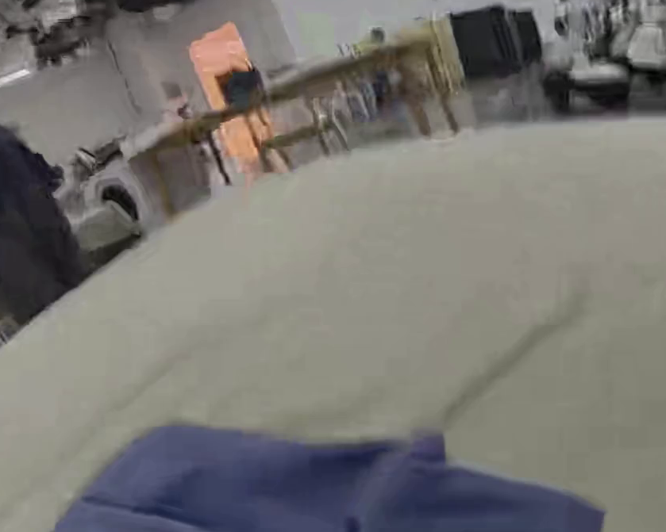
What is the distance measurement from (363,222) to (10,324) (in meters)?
1.59

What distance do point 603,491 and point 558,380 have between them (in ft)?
0.26

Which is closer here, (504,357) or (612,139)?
(504,357)

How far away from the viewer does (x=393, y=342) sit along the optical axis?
1.023 ft

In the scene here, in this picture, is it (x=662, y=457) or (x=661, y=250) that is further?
(x=661, y=250)

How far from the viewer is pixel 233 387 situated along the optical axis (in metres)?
0.33

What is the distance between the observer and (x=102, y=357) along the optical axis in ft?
1.68

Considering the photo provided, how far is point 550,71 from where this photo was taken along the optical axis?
10.483 feet

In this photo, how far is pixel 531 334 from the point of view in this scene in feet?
0.88

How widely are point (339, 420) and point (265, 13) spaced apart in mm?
7675

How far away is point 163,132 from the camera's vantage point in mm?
2611

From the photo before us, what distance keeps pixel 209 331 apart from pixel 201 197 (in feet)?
8.98

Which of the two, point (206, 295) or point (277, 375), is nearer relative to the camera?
point (277, 375)

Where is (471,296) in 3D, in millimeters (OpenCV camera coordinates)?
(105, 21, 332)

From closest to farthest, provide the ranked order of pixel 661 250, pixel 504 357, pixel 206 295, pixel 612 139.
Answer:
pixel 504 357, pixel 661 250, pixel 206 295, pixel 612 139

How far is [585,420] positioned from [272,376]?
217 millimetres

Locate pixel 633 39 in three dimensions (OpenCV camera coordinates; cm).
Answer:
(288.6, -249.7, 359.2)

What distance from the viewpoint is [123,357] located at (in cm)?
47.5

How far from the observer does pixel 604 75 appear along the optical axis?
291.6 cm

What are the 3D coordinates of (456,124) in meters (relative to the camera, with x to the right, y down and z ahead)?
(0.658, -0.805, 2.395)

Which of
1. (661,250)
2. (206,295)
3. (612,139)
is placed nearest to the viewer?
(661,250)

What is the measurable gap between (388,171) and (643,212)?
0.52 metres

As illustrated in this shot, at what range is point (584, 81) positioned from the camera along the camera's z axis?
2974 mm
